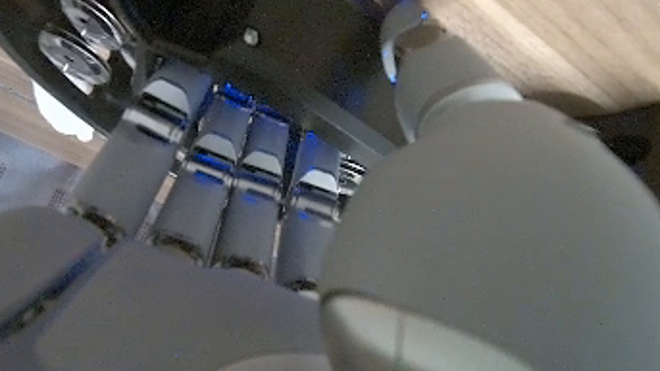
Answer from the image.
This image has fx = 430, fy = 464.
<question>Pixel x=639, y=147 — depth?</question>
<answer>15.0 cm.</answer>
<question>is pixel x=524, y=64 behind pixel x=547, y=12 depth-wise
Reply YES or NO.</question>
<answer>YES.</answer>
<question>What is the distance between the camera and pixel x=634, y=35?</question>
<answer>12.6 cm.</answer>
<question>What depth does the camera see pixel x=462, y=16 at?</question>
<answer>13.5 cm.</answer>
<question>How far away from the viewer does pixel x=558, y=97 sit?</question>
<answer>15.8 cm.</answer>
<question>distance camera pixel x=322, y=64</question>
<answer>11.4 cm.</answer>
